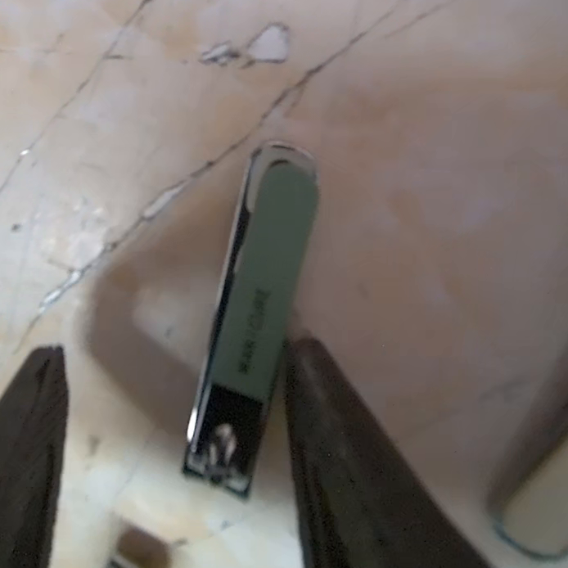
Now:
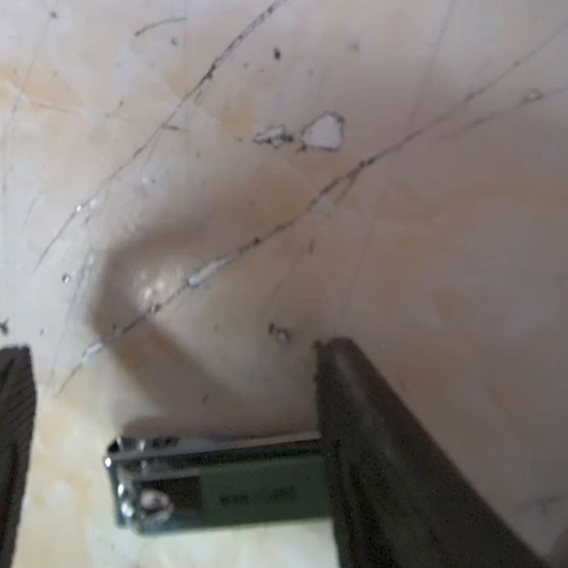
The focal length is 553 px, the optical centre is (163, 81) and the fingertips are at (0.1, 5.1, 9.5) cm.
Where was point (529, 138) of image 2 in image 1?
[471, 27]
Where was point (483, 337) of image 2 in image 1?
[438, 232]
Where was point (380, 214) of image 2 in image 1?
[331, 122]
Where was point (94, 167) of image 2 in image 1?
[37, 107]
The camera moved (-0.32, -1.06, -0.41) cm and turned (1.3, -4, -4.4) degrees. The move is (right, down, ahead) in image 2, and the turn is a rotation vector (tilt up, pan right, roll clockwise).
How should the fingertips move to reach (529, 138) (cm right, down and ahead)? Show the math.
In image 1: (471, 27)
Lens distortion: small, but non-square pixels can throw off triangulation
Depth by eye ≈ 8.8 cm
Right of the camera = (x - centre x) · depth / focal length = (529 - 163) · 8.8 / 553 = 5.8 cm
Down from the camera = (y - centre y) · depth / focal length = (138 - 81) · 8.8 / 553 = 0.9 cm
From the fingertips = (right, down, depth) - fingertips = (5.8, 0.9, 8.8) - (0.1, 5.1, 9.5) = (5.7, -4.2, -0.7) cm
Is that point where the fingertips would close? no
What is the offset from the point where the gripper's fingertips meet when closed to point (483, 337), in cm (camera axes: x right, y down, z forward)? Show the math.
In image 1: (438, 232)
Lens distortion: small, but non-square pixels can throw off triangulation
Depth by eye ≈ 9.1 cm
Right of the camera ≈ 5.3 cm
Down from the camera ≈ 3.9 cm
From the fingertips = (right, down, depth) - fingertips = (5.3, 3.9, 9.1) - (0.1, 5.1, 9.5) = (5.2, -1.2, -0.4) cm
Is that point where the fingertips would close? no
